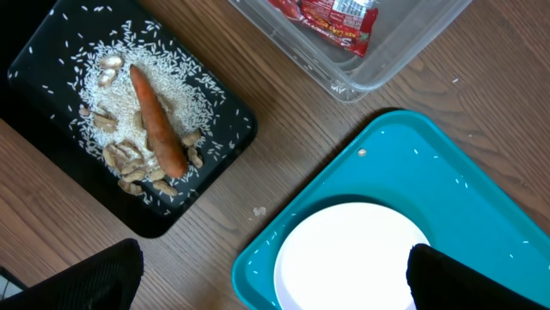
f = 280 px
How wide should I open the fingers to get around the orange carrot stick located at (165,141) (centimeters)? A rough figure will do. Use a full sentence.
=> The orange carrot stick located at (165,141) measures 2 cm across.
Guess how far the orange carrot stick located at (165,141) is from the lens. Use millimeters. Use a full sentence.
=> The estimated depth of the orange carrot stick located at (165,141) from the camera is 300 mm.
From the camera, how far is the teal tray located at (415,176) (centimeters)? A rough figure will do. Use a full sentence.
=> From the lens, the teal tray located at (415,176) is about 32 cm away.
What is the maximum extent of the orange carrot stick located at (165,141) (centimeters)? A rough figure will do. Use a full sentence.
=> In real life, the orange carrot stick located at (165,141) is about 13 cm long.
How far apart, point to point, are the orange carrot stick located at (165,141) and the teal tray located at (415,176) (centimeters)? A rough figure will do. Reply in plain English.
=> Straight-line distance, the orange carrot stick located at (165,141) to the teal tray located at (415,176): 28 cm.
